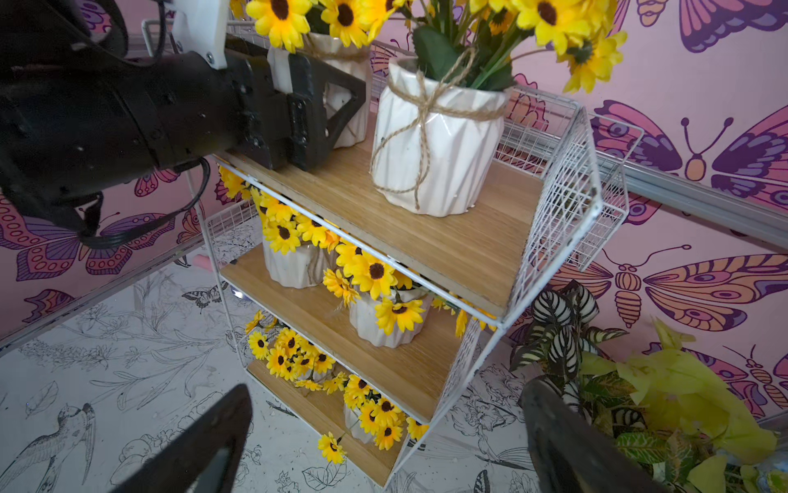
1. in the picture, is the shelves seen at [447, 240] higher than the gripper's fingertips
Yes.
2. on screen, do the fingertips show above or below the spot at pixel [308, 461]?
The fingertips appear above the spot at pixel [308, 461] in the picture.
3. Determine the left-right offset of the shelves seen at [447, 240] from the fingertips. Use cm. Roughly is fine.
That's 4 cm to the right.
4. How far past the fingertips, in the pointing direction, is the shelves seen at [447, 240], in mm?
104 mm or so.
